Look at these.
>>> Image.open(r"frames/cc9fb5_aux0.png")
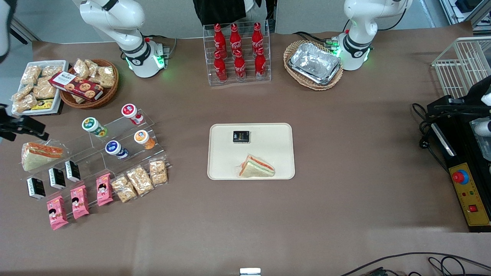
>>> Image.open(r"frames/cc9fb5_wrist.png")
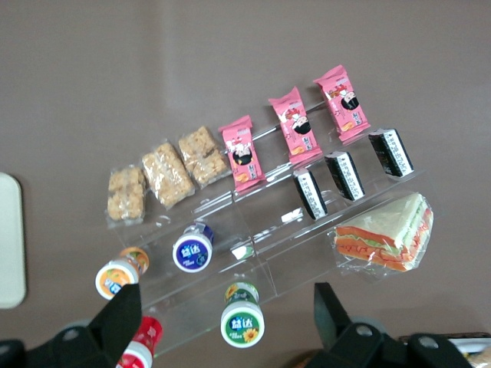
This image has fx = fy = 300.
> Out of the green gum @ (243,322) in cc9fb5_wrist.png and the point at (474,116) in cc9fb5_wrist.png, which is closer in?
The green gum @ (243,322) in cc9fb5_wrist.png.
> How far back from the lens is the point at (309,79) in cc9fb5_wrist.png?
56.8 centimeters.
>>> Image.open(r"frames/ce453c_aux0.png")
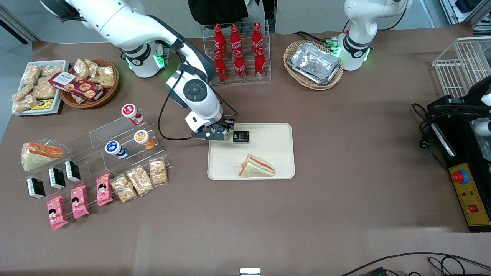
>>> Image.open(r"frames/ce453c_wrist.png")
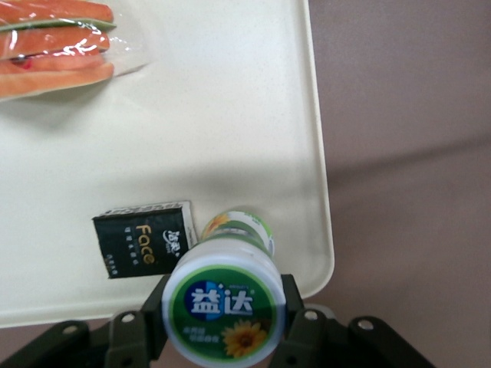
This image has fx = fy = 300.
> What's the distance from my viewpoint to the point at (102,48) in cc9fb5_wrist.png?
54.9 centimeters.
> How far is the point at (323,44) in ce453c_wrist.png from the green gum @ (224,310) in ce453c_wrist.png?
19.0 centimeters.
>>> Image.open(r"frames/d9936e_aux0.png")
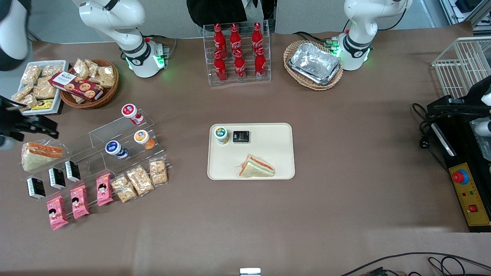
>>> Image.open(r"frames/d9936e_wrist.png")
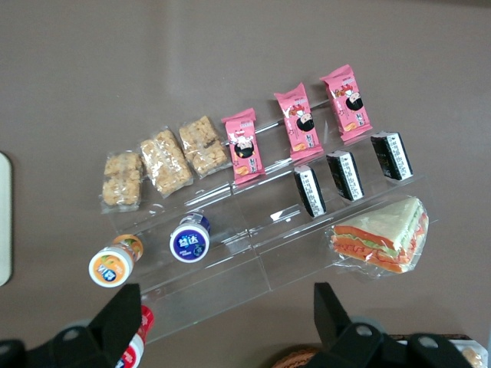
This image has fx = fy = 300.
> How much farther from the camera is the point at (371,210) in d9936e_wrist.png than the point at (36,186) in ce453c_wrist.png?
20.1 centimeters.
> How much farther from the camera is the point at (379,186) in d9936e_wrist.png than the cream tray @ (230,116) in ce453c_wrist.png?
35.8 centimeters.
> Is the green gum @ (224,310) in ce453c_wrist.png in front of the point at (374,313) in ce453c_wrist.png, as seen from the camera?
Yes.
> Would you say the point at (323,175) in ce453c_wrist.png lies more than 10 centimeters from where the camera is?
Yes.
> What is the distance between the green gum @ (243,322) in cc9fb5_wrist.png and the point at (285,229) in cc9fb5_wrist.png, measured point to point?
25.3 centimeters.
